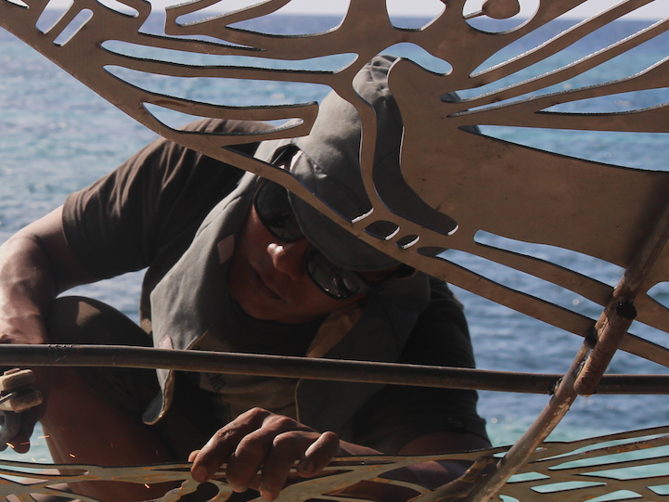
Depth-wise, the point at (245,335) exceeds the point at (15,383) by 0.32 m.
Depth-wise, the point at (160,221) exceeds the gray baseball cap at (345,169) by 0.42 m.
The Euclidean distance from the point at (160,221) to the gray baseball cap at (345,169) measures 0.45 m.
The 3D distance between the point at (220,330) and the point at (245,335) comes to 0.03 m.
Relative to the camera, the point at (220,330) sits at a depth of 1.86 m.
